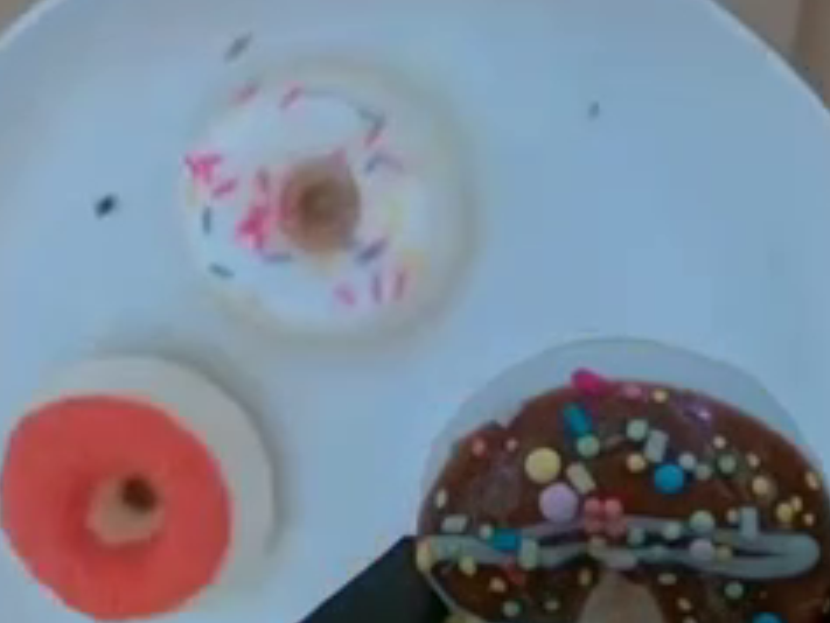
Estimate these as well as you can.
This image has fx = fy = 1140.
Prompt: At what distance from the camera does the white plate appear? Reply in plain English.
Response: Its depth is about 203mm.

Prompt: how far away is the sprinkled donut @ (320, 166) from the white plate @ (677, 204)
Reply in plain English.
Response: Roughly 63mm.

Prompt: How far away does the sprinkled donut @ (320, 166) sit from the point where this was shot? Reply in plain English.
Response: Somewhere near 190mm.

